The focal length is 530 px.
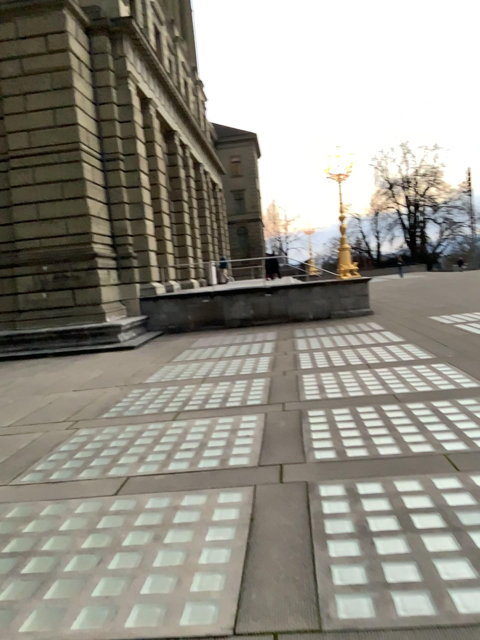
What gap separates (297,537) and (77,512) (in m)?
1.70

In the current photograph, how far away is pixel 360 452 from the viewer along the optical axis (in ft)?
15.3

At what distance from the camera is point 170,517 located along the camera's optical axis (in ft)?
12.1

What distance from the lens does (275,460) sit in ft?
15.2

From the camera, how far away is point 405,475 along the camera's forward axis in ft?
13.2

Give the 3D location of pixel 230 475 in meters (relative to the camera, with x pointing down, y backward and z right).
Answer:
(1.32, -4.36, -0.07)

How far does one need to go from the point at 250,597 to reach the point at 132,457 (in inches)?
96.2

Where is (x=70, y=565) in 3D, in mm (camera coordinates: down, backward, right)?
(1495, -3172, -1002)

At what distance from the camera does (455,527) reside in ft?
10.3

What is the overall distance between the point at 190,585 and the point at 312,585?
65 centimetres

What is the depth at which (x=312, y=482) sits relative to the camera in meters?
4.05

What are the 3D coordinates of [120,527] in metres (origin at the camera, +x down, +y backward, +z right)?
(1.45, -3.61, -0.80)

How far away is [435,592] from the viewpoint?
8.51 feet

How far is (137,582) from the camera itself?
292cm

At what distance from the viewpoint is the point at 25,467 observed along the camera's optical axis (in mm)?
4891
